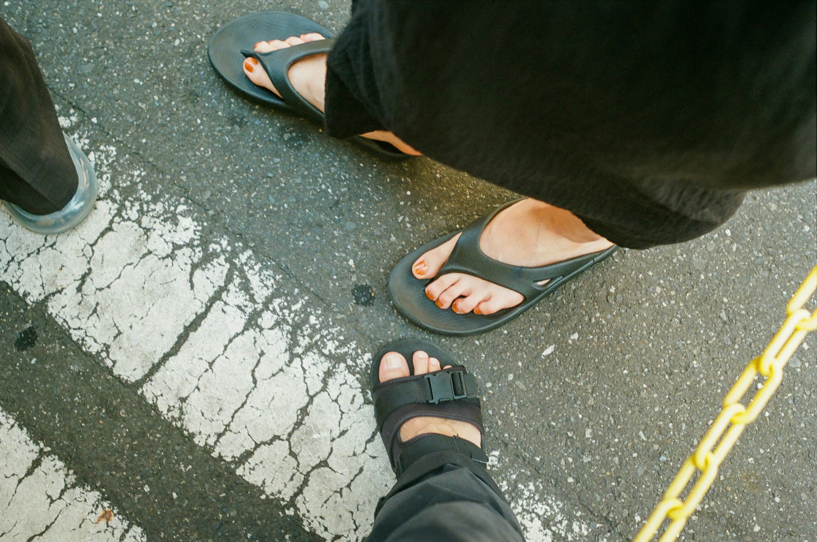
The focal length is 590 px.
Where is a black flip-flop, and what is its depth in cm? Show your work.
Location: (480, 269)
Edge pixels: (392, 295), (614, 251)
Span in pixels = sqrt((614 - 392)^2 + (295 - 251)^2) = 226 px
Actual span: about 23.4 cm
Depth = focal length * actual span / span in pixels = 590 * 23.4 / 226 = 61.1 cm
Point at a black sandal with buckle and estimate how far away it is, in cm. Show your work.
Location: (426, 402)
Edge pixels: (399, 340), (442, 449)
Span in pixels = sqrt((442 - 399)^2 + (449 - 340)^2) = 117 px
Actual span: about 11.8 cm
Depth = focal length * actual span / span in pixels = 590 * 11.8 / 117 = 59.5 cm
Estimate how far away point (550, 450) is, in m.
0.62
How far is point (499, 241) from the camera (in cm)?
59.3
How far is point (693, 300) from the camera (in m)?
0.64
